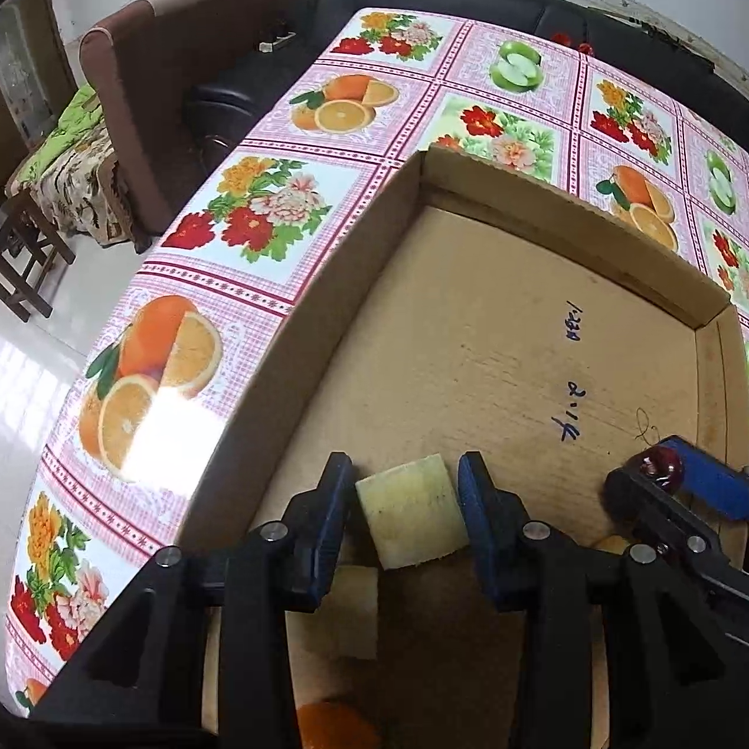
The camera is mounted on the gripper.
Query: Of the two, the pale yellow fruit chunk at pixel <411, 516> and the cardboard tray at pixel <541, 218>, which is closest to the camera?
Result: It looks like the pale yellow fruit chunk is nearer.
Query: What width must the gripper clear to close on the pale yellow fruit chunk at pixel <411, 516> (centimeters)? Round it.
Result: Best guess: 3cm.
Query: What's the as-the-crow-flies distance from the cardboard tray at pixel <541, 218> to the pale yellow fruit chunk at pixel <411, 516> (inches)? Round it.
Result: Around 6in.
